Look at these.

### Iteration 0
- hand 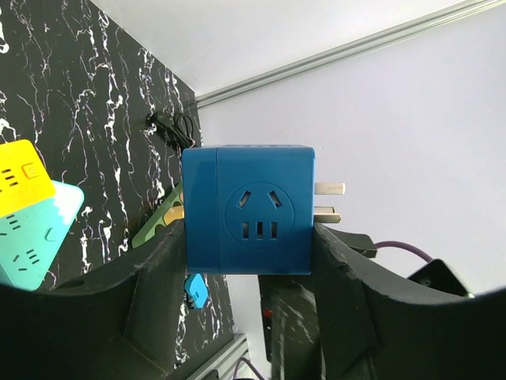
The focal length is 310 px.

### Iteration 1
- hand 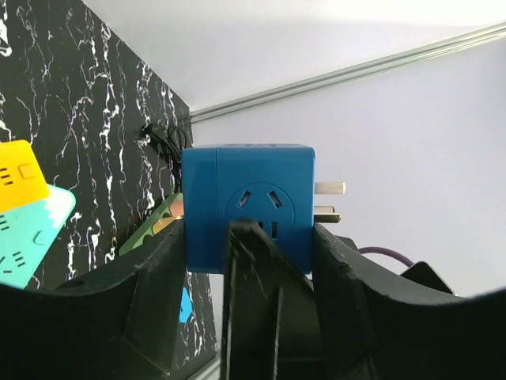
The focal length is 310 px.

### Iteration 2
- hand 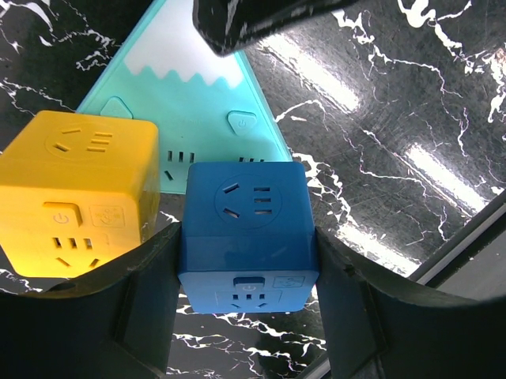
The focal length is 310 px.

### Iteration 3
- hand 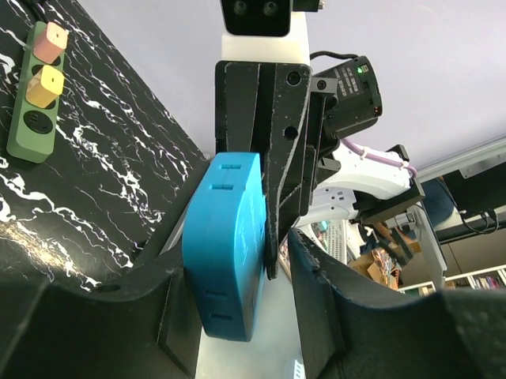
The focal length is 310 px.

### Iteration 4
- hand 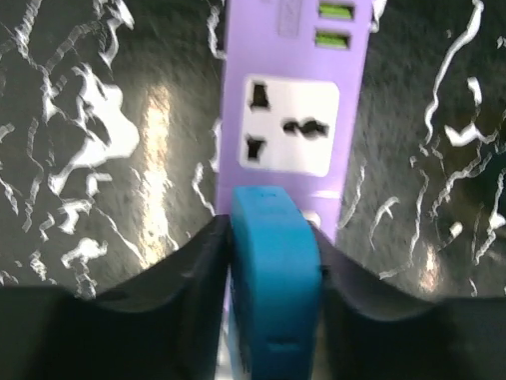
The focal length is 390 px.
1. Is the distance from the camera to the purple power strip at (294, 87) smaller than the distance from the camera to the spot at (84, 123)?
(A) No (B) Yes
(B)
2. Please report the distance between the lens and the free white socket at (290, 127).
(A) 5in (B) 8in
(A)
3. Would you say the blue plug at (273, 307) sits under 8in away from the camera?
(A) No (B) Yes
(B)
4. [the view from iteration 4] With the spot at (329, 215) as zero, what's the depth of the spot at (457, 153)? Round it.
1in
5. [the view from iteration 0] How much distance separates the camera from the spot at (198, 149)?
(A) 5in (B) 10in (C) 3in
(A)
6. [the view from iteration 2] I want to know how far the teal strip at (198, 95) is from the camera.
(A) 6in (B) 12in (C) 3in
(A)
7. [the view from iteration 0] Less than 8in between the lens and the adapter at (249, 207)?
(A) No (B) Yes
(B)
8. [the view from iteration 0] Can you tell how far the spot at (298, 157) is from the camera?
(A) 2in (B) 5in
(B)
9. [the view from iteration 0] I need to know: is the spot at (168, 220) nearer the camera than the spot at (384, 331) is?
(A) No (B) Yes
(A)
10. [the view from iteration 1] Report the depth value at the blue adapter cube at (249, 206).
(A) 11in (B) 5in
(B)
